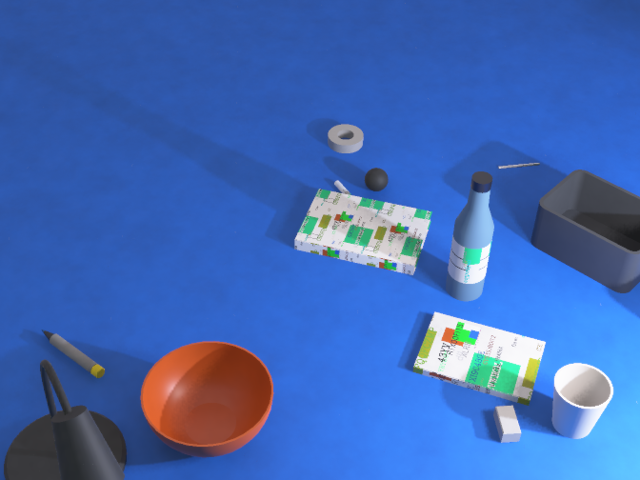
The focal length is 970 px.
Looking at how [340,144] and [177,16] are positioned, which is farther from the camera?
[177,16]

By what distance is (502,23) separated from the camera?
2.207 metres

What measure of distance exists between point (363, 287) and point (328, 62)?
67.5cm

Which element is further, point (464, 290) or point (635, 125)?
point (635, 125)

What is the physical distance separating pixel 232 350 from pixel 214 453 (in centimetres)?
16.8

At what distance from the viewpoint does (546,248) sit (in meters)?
1.644

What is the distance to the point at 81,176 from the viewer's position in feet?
5.850

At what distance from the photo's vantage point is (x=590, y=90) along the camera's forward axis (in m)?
2.011

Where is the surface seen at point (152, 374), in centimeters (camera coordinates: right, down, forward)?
(-23.5, 18.9, 135.5)

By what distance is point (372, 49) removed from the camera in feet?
6.956

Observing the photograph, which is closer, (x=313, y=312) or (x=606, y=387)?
(x=606, y=387)

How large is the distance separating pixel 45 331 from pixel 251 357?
0.345 metres

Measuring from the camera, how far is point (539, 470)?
52.45 inches

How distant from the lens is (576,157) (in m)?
1.846

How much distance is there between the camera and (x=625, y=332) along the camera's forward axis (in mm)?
1521

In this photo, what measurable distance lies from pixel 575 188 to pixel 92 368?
87.2 cm

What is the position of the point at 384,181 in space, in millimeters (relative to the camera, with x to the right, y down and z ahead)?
(115, -105, 1739)
